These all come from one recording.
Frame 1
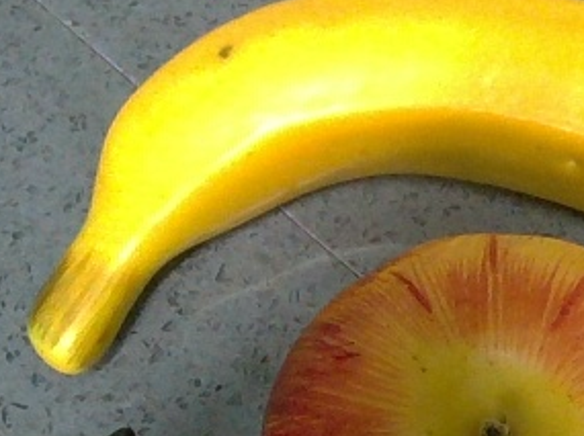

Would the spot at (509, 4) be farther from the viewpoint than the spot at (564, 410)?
Yes
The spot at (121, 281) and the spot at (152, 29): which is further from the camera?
Of the spot at (121, 281) and the spot at (152, 29), the one with the larger depth is the spot at (152, 29).
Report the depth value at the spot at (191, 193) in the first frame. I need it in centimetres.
By my estimate, the spot at (191, 193) in the first frame is 17.0 cm from the camera.
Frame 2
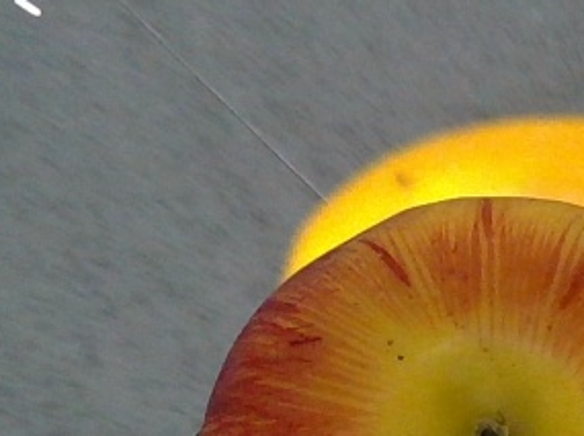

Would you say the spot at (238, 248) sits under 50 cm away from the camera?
Yes
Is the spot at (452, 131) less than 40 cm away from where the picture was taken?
Yes
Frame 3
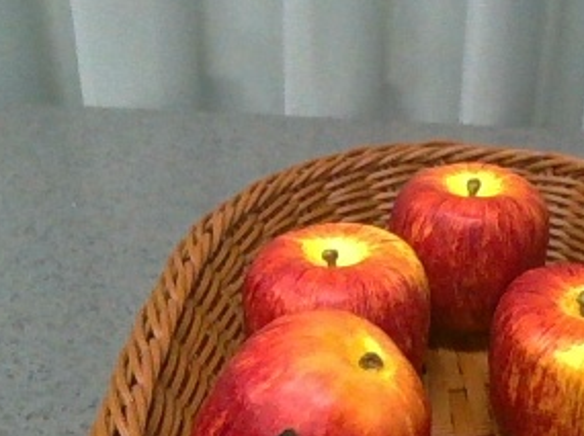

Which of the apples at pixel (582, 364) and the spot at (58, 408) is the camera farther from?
Of the apples at pixel (582, 364) and the spot at (58, 408), the one sitting further away is the spot at (58, 408).
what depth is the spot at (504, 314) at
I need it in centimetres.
The spot at (504, 314) is at a depth of 28.7 cm.
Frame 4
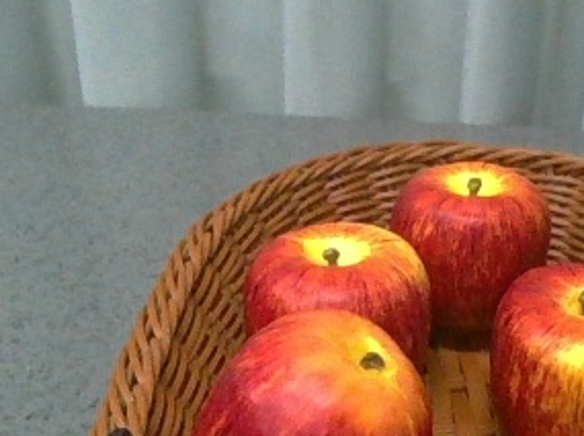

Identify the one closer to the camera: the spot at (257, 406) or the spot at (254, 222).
Looking at the spot at (257, 406) and the spot at (254, 222), the camera sits closer to the spot at (257, 406).
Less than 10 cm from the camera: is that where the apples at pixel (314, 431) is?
No
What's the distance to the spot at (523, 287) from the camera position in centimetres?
From the lens, the spot at (523, 287) is about 29.5 cm away.
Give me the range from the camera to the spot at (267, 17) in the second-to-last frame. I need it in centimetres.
Measured from the camera, the spot at (267, 17) in the second-to-last frame is 68.8 cm away.
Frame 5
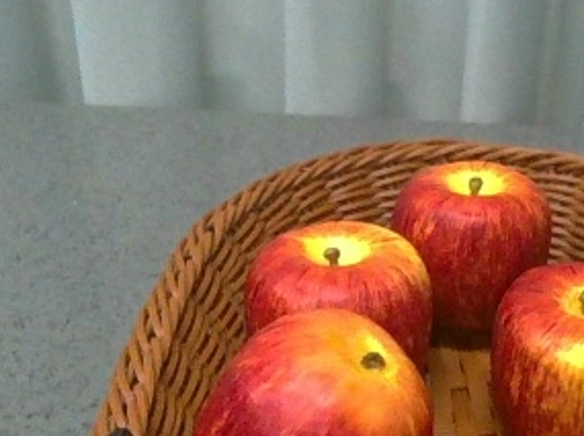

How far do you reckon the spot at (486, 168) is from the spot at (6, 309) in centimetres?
The segment joining the spot at (486, 168) and the spot at (6, 309) has a length of 24.5 cm.
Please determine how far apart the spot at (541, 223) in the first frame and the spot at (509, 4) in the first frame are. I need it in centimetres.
Between the spot at (541, 223) in the first frame and the spot at (509, 4) in the first frame, the distance is 4.9 cm.
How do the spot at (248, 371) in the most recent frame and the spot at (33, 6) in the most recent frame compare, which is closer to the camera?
Between the spot at (248, 371) in the most recent frame and the spot at (33, 6) in the most recent frame, the one more in the foreground is the spot at (248, 371) in the most recent frame.
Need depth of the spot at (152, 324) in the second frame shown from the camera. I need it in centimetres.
The camera is separated from the spot at (152, 324) in the second frame shown by 23.1 cm.
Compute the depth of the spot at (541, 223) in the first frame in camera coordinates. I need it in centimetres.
Measured from the camera, the spot at (541, 223) in the first frame is 17.8 cm away.
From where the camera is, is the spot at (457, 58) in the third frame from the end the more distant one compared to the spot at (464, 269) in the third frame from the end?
Yes
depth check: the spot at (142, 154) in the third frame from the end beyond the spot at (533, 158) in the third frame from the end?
Yes
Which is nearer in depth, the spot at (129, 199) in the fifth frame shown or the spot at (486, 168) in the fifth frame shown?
For the spot at (129, 199) in the fifth frame shown versus the spot at (486, 168) in the fifth frame shown, closer to the camera is the spot at (486, 168) in the fifth frame shown.
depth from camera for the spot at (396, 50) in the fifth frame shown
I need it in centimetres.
The depth of the spot at (396, 50) in the fifth frame shown is 67.9 cm.
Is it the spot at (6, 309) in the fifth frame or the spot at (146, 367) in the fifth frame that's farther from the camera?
Ranking the spot at (6, 309) in the fifth frame and the spot at (146, 367) in the fifth frame by depth, the farther comes out as the spot at (6, 309) in the fifth frame.
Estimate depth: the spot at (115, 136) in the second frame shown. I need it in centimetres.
Relative to the camera, the spot at (115, 136) in the second frame shown sits at a depth of 27.4 cm.
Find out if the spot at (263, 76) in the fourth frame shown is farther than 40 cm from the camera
Yes
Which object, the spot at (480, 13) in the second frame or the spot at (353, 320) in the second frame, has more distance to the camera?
Between the spot at (353, 320) in the second frame and the spot at (480, 13) in the second frame, the one that lies farther from the camera is the spot at (480, 13) in the second frame.
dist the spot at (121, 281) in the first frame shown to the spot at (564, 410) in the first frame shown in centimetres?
The distance separating the spot at (121, 281) in the first frame shown and the spot at (564, 410) in the first frame shown is roughly 10.4 cm.
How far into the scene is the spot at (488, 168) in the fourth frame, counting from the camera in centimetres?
Relative to the camera, the spot at (488, 168) in the fourth frame sits at a depth of 35.9 cm.
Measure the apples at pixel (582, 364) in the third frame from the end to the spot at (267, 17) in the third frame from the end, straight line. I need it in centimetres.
The distance separating the apples at pixel (582, 364) in the third frame from the end and the spot at (267, 17) in the third frame from the end is roughly 49.3 cm.
